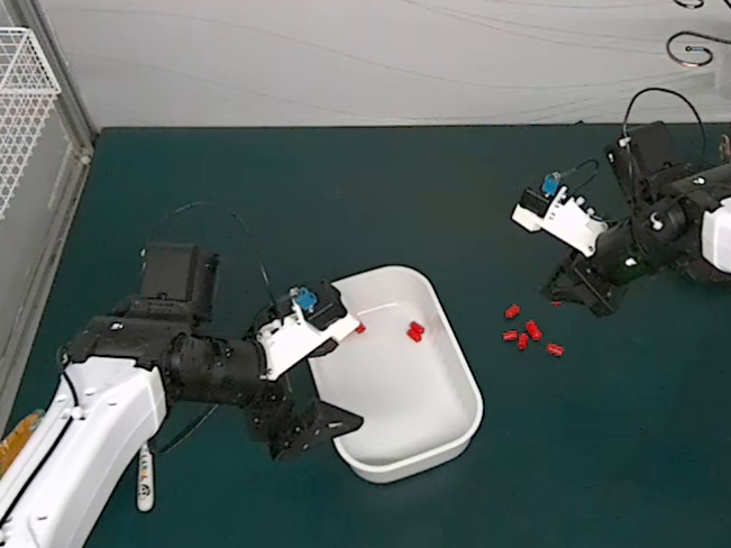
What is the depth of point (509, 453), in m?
0.91
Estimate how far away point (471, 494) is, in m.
0.91
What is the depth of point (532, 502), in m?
0.89
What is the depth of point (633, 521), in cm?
89.7
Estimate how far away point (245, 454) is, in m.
0.73
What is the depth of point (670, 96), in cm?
78.1
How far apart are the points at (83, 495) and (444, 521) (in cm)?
46.7
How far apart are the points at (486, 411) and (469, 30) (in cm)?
53.3
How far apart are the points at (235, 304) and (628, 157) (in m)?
0.39
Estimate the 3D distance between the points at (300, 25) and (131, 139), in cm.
33.4
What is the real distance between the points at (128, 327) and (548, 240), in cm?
41.2
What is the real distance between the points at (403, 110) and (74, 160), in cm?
51.0
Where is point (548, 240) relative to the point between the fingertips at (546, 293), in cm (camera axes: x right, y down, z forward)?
-0.7, -6.2, -7.7
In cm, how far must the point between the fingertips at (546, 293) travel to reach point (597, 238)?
11.1
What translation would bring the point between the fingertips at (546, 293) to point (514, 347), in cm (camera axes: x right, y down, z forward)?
-2.7, 7.6, 9.3
